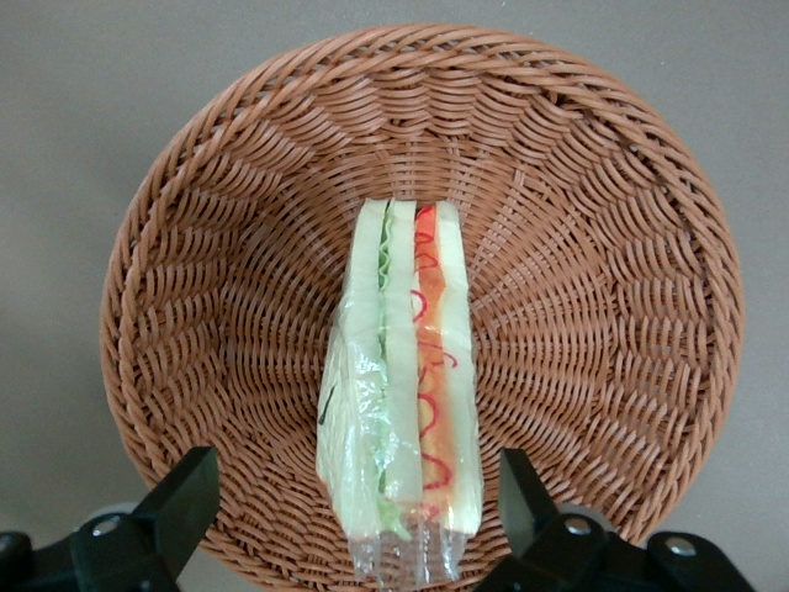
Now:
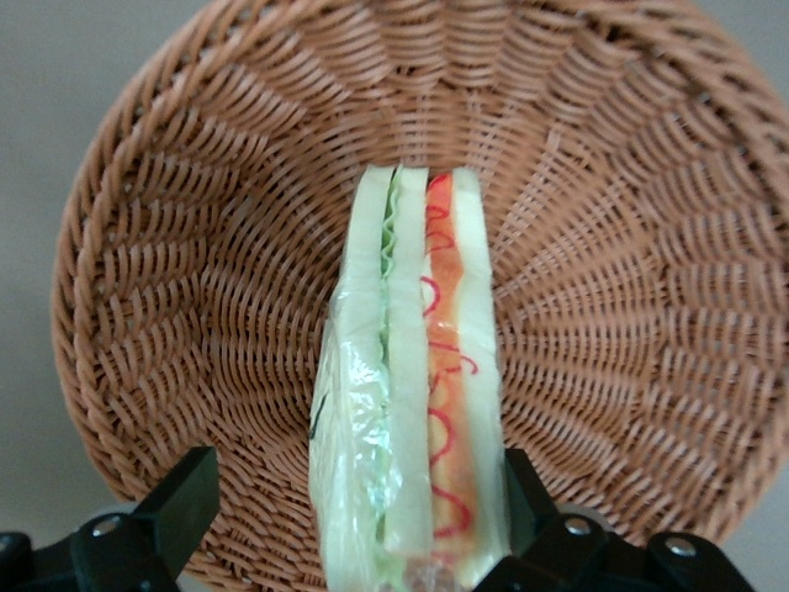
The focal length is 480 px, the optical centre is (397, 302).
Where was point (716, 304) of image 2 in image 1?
[656, 313]
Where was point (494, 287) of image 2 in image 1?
[472, 300]
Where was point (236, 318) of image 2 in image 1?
[251, 327]
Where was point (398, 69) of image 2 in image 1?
[391, 121]
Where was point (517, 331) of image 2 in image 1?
[492, 337]
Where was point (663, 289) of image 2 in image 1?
[614, 301]
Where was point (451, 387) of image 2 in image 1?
[436, 377]
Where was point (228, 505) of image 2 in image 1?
[241, 492]
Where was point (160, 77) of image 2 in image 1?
[202, 129]
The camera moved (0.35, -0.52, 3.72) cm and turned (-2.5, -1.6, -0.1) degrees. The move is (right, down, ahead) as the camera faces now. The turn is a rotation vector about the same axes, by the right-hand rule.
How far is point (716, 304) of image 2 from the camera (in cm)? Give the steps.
Match in image 1: (656, 313)
Lens distortion: small
Corrected for the turn = (656, 313) rotated by (2.5, 1.6, 0.1) degrees = (674, 293)
Parallax in x = 674 - 716 = -42 px
Pixels from centre = 674 - 397 = 277 px
Depth = (focal length × move right - pixels from centre × move ahead) / parallax = (480 × 0.35 - 277 × 3.72) / (-42) = (168 - 1030.44) / (-42) = -862.44 / (-42) = 20.5 cm
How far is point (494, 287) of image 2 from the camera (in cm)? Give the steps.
Match in image 1: (472, 300)
Lens distortion: small
Corrected for the turn = (472, 300) rotated by (2.5, 1.6, 0.1) degrees = (486, 279)
Parallax in x = 486 - 494 = -8 px, too small to triangulate
Depth ≈ 21.6 cm
